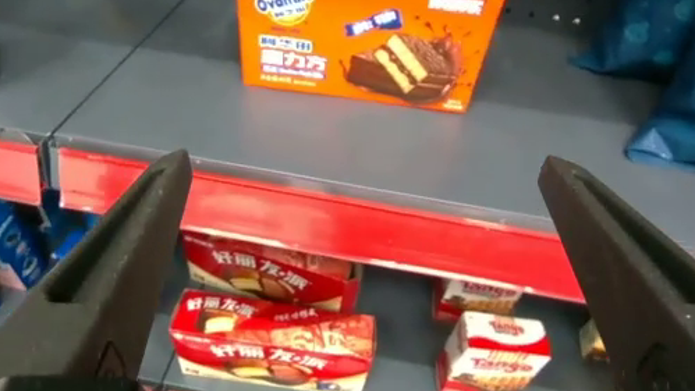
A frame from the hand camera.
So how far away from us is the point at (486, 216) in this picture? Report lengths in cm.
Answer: 28.6 centimeters.
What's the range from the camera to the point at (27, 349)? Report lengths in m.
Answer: 0.065 meters.
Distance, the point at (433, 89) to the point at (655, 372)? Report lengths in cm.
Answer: 28.5 centimeters.
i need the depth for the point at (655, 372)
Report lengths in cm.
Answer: 8.1 centimeters.
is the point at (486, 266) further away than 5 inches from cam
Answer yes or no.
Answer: Yes.
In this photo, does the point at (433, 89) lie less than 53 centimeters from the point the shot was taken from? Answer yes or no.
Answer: Yes.
